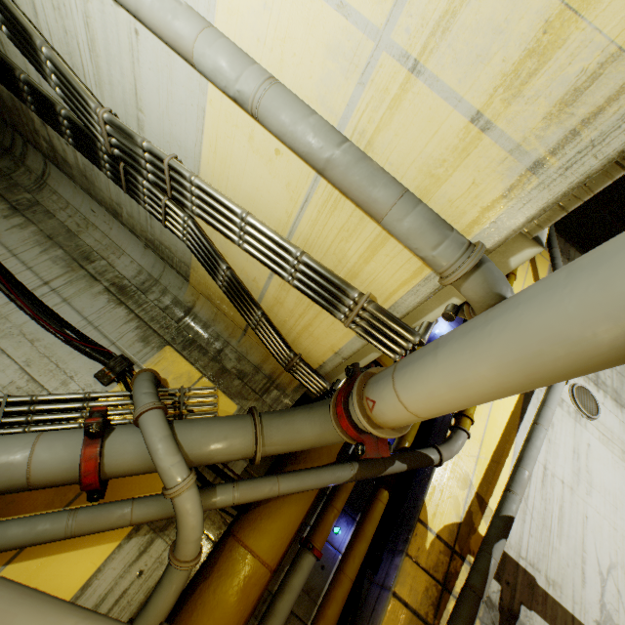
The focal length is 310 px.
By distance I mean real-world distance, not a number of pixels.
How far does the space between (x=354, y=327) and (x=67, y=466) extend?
287 cm

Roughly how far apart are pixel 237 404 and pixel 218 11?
13.0 feet

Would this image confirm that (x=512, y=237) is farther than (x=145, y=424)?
No

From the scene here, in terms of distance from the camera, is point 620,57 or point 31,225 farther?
point 31,225

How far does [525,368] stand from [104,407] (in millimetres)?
3539

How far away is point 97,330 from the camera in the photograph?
4.08 metres

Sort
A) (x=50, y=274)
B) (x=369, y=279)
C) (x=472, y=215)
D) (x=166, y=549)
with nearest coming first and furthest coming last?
1. (x=472, y=215)
2. (x=369, y=279)
3. (x=166, y=549)
4. (x=50, y=274)

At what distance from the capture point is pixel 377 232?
7.34 ft

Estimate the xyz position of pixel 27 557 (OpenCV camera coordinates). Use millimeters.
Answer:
(-2687, 2309, 2949)

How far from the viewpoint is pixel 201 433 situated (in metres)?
3.32

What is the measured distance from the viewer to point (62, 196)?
4648 mm

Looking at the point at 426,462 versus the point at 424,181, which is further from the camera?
the point at 426,462

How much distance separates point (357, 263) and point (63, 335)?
12.2 ft

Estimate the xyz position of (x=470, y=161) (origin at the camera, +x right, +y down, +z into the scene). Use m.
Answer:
(0.84, -0.80, 1.66)

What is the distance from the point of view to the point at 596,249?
1.38 metres

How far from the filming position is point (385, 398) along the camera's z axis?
2520 mm

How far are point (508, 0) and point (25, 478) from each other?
4463 mm

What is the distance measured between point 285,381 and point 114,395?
2120 millimetres

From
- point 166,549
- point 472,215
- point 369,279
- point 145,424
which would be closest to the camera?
point 472,215

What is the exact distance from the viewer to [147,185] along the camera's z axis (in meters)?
3.31

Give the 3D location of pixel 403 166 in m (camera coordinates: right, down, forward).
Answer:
(0.54, -0.87, 1.86)

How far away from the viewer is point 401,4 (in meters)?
1.43

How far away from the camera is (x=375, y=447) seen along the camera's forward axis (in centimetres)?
293
